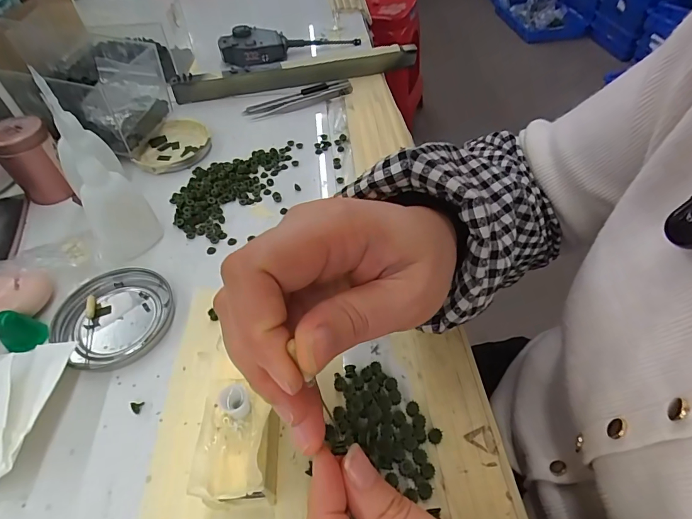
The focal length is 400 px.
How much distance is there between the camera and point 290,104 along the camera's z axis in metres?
0.458

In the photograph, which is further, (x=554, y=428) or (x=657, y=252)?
(x=554, y=428)

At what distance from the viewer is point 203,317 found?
0.920ft

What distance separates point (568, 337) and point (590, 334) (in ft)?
0.062

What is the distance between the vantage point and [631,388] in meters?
0.201

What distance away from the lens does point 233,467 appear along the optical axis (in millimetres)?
191

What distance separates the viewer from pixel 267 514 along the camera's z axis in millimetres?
207

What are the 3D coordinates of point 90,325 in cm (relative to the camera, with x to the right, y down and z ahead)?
(-18.1, 4.7, 28.1)

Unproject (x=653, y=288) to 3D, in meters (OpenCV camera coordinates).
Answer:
(0.156, 0.015, 0.201)

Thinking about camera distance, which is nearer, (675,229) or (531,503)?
(675,229)

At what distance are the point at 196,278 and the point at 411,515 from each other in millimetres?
226

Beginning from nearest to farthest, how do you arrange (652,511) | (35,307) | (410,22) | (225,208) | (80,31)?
(652,511) < (35,307) < (225,208) < (80,31) < (410,22)

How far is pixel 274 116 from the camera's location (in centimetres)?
45.0

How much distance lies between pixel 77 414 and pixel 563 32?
111.80 inches

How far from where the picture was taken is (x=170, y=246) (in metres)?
0.329

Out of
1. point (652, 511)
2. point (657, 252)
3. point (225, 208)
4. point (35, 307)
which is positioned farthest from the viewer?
point (225, 208)

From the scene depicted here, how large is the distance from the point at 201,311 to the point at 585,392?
24.9 cm

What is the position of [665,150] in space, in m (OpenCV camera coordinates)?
(0.165, -0.057, 0.206)

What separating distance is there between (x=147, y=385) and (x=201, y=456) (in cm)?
8.2

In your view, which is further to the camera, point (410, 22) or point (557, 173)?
point (410, 22)

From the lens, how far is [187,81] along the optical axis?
1.479 feet

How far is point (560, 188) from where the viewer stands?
296mm

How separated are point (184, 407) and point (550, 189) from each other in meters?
0.297
